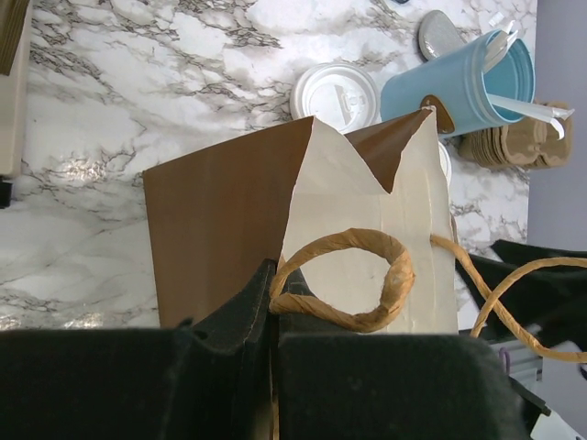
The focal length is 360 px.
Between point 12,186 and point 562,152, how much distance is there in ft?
2.50

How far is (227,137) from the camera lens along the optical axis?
403 millimetres

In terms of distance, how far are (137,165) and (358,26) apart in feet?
1.15

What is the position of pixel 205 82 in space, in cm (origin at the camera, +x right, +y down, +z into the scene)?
(-9.8, -15.6, 39.1)

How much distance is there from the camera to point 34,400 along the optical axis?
1.18 inches

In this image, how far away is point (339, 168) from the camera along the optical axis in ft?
0.54

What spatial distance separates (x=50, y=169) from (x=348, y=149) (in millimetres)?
295

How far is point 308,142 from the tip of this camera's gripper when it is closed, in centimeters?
5.4

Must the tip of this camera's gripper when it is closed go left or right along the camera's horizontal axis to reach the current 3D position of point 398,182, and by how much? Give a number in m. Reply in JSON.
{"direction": "right", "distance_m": 0.059}

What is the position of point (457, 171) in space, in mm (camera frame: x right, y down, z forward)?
(269, -88, 595)

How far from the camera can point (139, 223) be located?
361 millimetres

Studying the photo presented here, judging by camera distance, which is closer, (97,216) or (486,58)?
(97,216)

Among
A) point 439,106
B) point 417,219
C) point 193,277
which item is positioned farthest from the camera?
point 439,106

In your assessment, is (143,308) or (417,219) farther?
(143,308)

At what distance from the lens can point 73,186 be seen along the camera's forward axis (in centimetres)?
33.2

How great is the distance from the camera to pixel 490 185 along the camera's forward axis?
641mm

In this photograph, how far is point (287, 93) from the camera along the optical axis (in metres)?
0.44

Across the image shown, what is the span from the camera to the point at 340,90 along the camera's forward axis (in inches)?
16.91

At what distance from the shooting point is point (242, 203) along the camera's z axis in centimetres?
19.2

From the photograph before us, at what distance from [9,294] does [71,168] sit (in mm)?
123

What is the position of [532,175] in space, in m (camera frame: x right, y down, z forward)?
(0.484, -0.100, 0.728)

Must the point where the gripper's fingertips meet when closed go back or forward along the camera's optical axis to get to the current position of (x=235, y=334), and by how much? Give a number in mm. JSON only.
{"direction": "back", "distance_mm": 73}

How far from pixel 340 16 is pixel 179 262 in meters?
0.39

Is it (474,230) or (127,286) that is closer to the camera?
(127,286)

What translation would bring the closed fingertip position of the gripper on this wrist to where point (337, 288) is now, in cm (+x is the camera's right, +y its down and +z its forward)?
(2.6, 1.2, 2.4)

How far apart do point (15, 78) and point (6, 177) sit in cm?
8.2

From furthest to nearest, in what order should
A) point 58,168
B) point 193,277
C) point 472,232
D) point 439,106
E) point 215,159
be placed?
1. point 472,232
2. point 439,106
3. point 58,168
4. point 193,277
5. point 215,159
